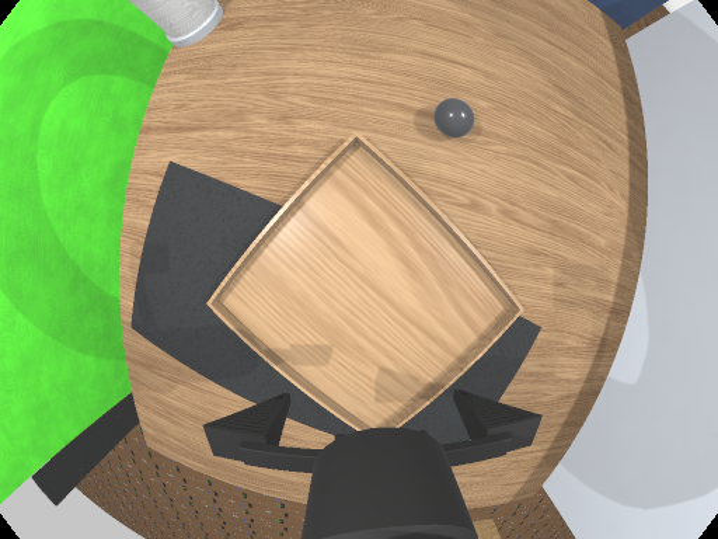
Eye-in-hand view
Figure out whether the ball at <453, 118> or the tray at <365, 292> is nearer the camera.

Should be the ball.

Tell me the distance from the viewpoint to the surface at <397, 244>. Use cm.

Estimated at 27.1 centimetres.

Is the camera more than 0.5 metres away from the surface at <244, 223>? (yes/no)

No.

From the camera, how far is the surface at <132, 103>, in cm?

I'd say 32.0 centimetres.

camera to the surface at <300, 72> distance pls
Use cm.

Around 24.6 centimetres.

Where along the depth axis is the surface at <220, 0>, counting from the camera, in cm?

I'd say 22.0 centimetres.

